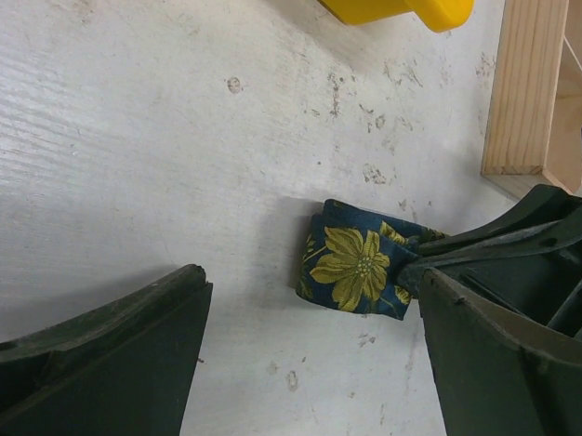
[request] Question for the scene: gripper goes 40 centimeters ahead in its facing direction — is the pale wooden compartment tray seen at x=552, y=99 still beyond it? Answer in JSON.
[reply] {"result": false}
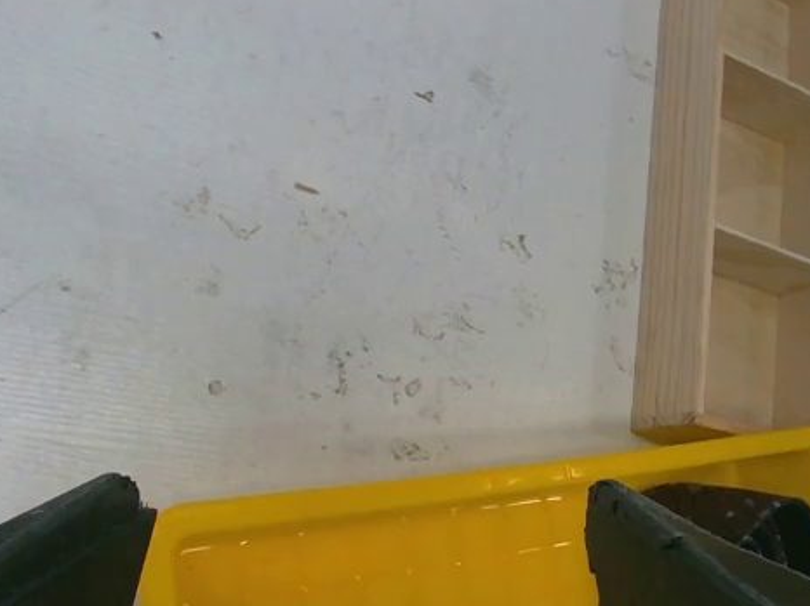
[request] Question for the scene: gripper goes 20 centimeters ahead in its facing direction — is the pale wooden compartment tray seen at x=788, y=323 still beyond it? Answer in JSON.
[reply] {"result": true}
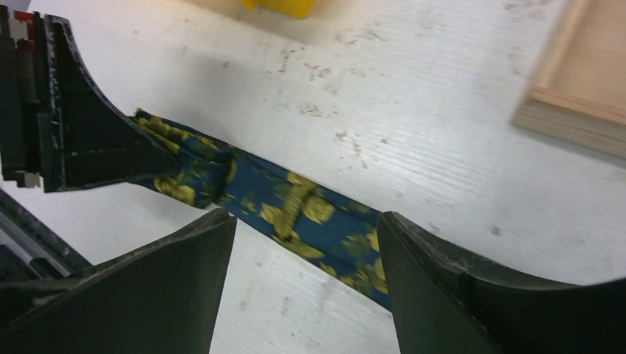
[request] Question for the scene: gripper goes 6.5 centimeters ahead in its facing direction — is the wooden tray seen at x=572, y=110 still beyond it? Answer in JSON.
[reply] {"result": false}
